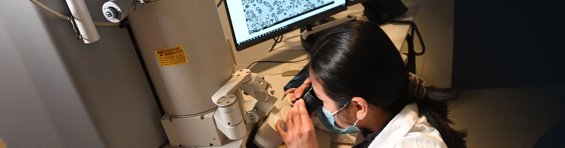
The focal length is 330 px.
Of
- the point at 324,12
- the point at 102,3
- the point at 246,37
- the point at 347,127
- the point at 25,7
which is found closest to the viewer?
the point at 25,7

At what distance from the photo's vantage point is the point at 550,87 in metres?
1.78

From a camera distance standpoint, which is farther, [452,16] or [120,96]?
[452,16]

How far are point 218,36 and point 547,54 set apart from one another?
5.81 ft

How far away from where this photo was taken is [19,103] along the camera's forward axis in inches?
24.6

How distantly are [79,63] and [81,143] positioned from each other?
0.58 feet

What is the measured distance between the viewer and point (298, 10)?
4.10ft

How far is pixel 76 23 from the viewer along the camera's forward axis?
0.58 m

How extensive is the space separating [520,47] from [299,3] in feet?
4.37

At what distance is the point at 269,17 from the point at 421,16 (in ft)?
3.46

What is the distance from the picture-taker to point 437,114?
2.56ft

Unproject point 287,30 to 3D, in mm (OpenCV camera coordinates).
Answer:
(17, -164, 1244)

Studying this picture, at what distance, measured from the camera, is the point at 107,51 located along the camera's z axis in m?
0.68

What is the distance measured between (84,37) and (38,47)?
8 cm

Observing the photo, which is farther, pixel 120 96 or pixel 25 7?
pixel 120 96

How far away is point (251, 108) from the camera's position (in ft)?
2.81

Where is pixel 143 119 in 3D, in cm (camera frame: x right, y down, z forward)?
(-33, 11, 78)

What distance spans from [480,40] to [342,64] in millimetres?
1589

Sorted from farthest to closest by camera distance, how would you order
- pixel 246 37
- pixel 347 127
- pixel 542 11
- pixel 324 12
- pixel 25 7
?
pixel 542 11, pixel 324 12, pixel 246 37, pixel 347 127, pixel 25 7

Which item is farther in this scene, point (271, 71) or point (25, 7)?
point (271, 71)

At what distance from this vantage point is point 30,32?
57cm

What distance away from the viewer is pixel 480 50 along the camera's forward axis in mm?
1918

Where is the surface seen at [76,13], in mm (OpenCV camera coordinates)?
(-358, -105, 573)
